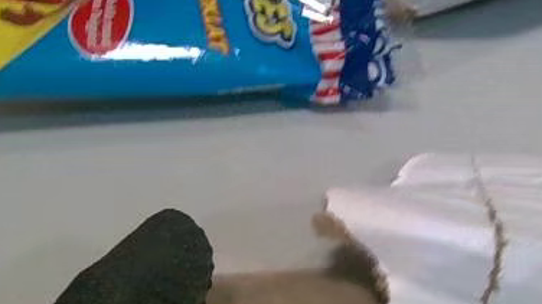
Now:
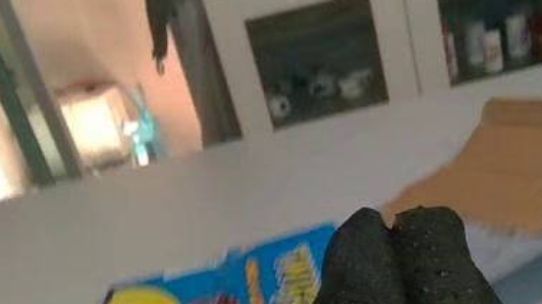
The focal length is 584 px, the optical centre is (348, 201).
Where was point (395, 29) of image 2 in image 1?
out of view
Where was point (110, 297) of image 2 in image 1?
out of view
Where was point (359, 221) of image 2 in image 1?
on the gripper
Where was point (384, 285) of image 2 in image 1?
on the gripper
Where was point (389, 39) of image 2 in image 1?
out of view
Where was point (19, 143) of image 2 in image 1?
out of view
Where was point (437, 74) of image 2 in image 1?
out of view
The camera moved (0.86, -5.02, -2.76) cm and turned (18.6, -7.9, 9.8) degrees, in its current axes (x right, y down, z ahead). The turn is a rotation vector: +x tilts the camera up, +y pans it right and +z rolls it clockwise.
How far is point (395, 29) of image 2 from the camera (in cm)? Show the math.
Same point in image 1: out of view, so can't triangulate
Depth: about 104.4 cm
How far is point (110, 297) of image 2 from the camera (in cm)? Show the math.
Same point in image 1: out of view, so can't triangulate
Depth: about 28.1 cm
